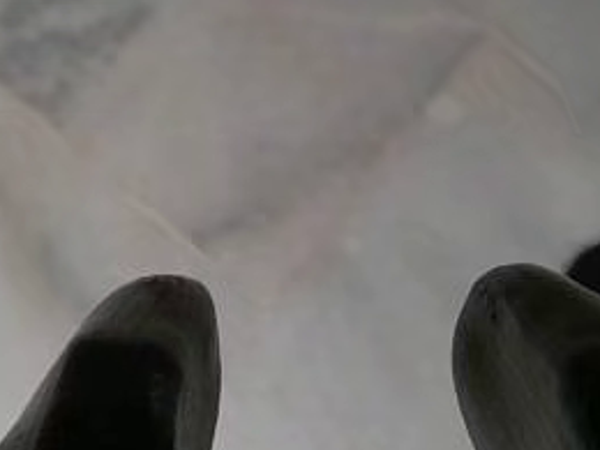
### Do you think the spot at pixel [495, 303] or the spot at pixel [91, 243] is closer to the camera?
The spot at pixel [495, 303]

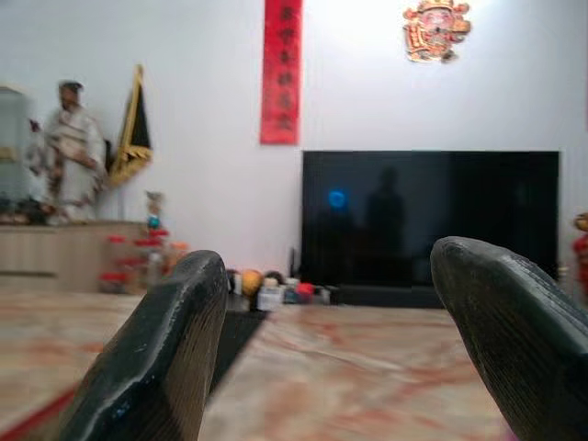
### Do you think the spot at pixel [316, 319] or the spot at pixel [194, 310] is closer to the camera?
The spot at pixel [194, 310]

